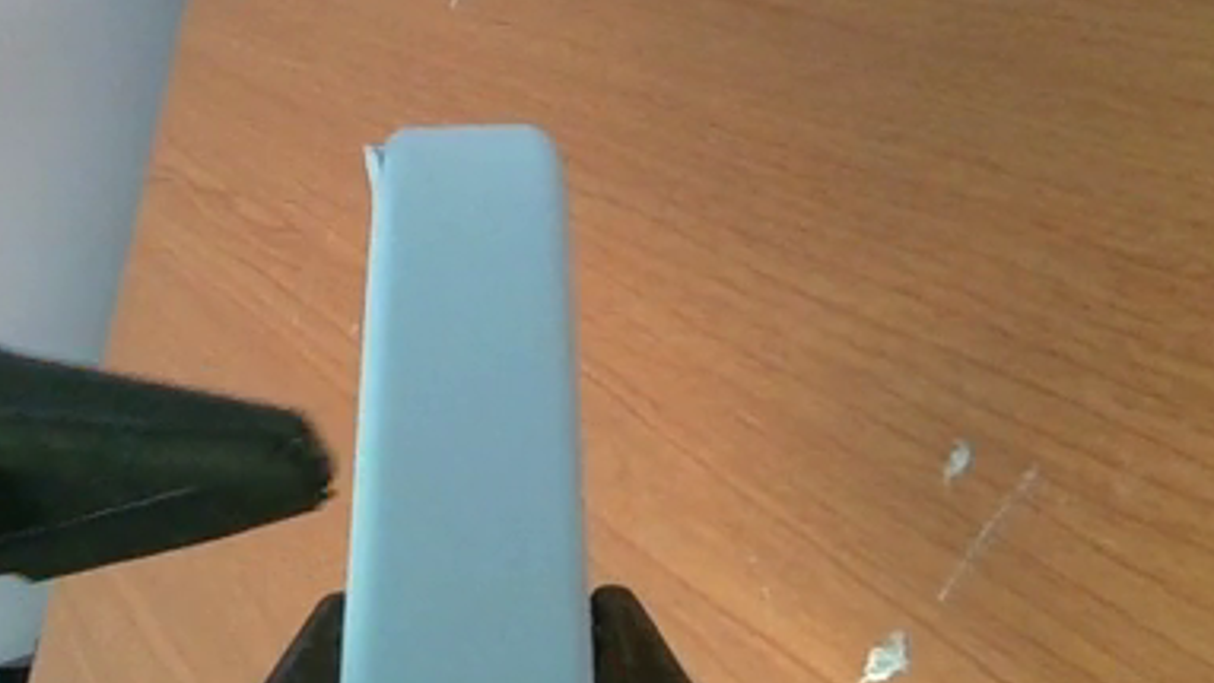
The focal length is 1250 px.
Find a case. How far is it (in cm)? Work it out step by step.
Pixel: (456, 411)
Edges: (351, 552), (583, 552)
Size in pixels = 583 - 351 = 232 px
True size: about 1.5 cm
Distance from the camera = focal length * true size / size in pixels = 1250 * 1.5 / 232 = 8.1 cm
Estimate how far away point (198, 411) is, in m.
0.134
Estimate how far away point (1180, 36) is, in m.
0.190
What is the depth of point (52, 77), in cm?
61.8
